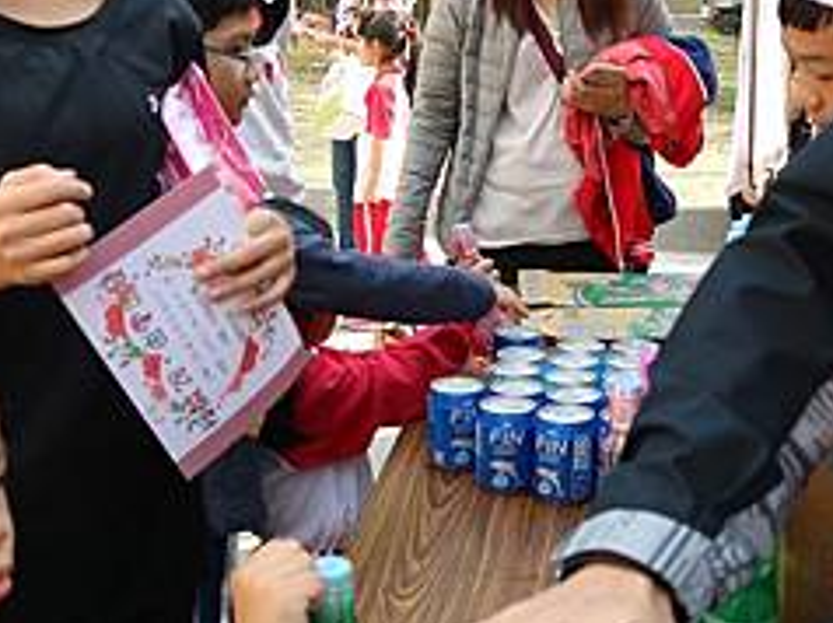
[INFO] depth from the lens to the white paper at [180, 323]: 169.8 centimetres
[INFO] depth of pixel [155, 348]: 167.6 centimetres
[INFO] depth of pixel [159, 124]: 174.8 centimetres
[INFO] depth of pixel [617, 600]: 129.7 centimetres
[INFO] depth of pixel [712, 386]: 143.2 centimetres
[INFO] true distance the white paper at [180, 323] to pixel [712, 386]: 46.6 centimetres
